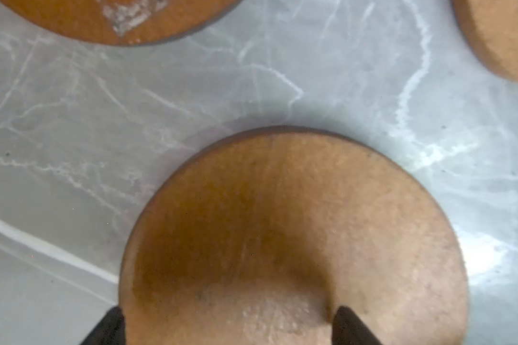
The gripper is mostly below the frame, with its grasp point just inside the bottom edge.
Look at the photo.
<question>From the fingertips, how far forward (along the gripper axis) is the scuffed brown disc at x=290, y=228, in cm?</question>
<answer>1.4</answer>
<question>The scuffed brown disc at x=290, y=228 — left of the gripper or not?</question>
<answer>no</answer>
